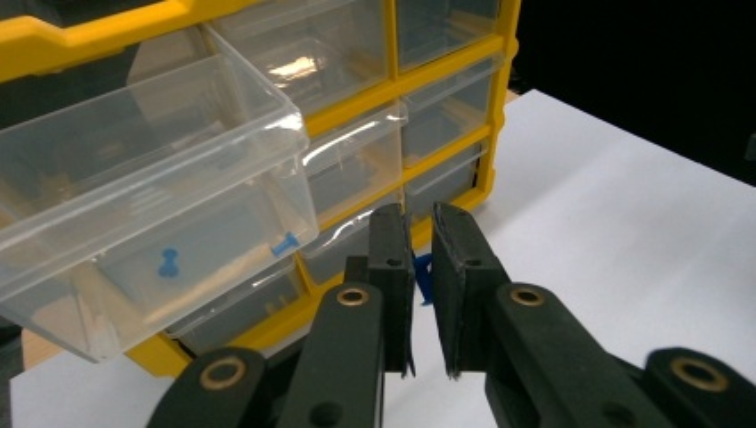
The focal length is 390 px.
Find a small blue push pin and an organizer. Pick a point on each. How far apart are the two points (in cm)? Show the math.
Small blue push pin: pixel (289, 243), depth ≈ 19.3 cm
Organizer: pixel (156, 202), depth ≈ 13.1 cm
Offset in the image plane ≈ 3.6 cm
Depth offset = 19.3 - 13.1 = 6.2 cm
Total distance = √(offset in the image plane² + depth offset²) = √(3.6² + 6.2²) = 7.2 cm
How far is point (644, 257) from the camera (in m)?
0.424
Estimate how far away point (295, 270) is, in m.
0.359
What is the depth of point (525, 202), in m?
0.493
